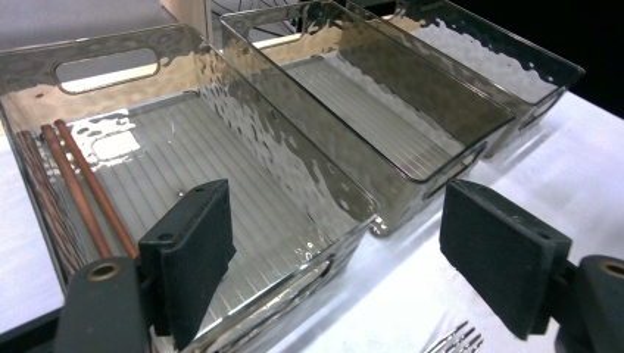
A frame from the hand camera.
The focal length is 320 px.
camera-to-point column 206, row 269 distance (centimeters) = 8.0
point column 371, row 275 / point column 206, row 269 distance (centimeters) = 18.7
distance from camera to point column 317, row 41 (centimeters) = 42.9
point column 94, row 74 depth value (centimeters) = 29.7
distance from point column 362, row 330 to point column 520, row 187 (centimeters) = 24.0
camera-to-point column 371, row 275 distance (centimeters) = 24.4
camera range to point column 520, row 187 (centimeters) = 33.7
